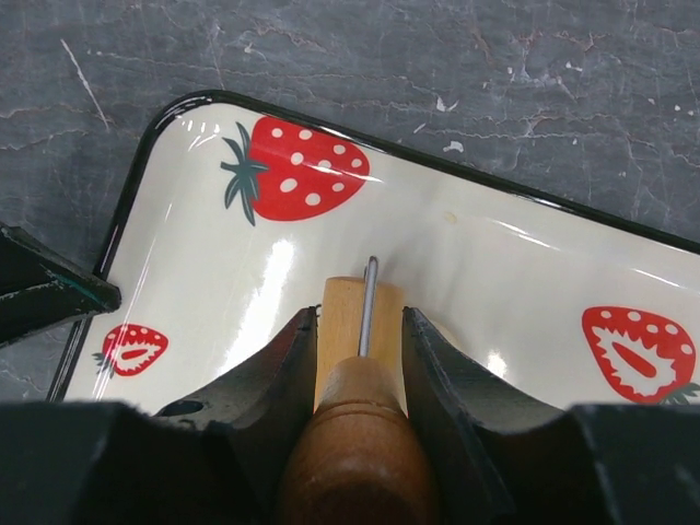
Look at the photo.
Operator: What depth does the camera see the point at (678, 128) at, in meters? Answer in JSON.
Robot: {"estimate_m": 0.243}
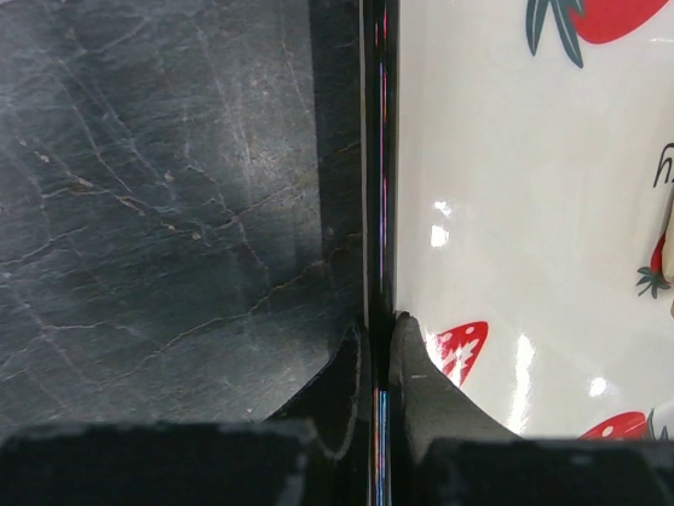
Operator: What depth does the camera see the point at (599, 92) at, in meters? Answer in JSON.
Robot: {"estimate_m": 0.153}
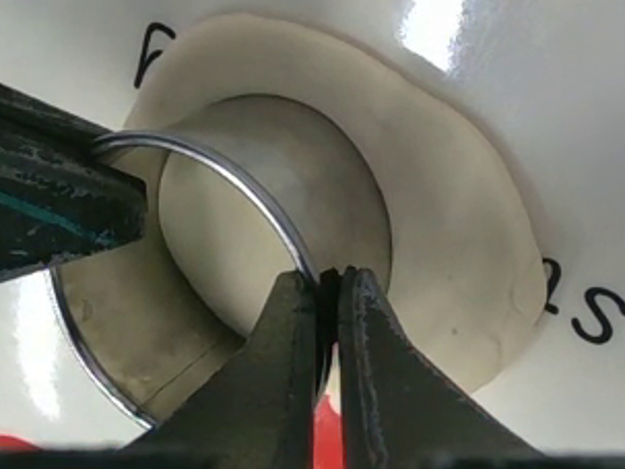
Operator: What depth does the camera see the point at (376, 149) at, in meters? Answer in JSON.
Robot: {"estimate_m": 0.157}
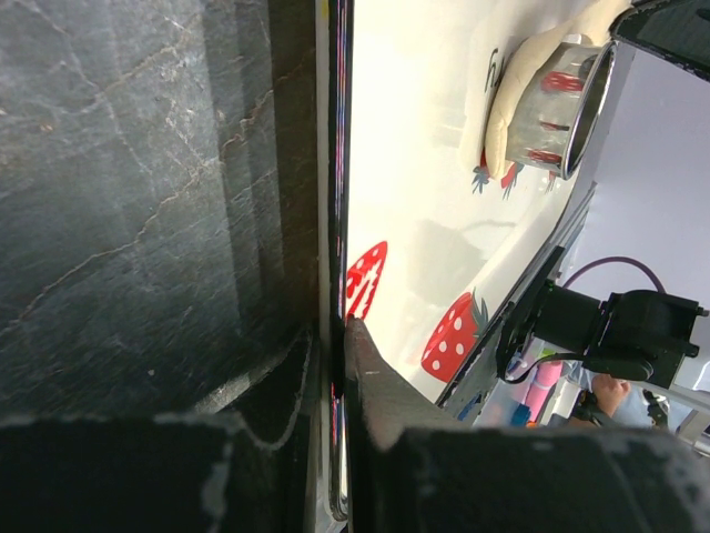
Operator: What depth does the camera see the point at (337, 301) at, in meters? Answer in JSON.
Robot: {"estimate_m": 0.128}
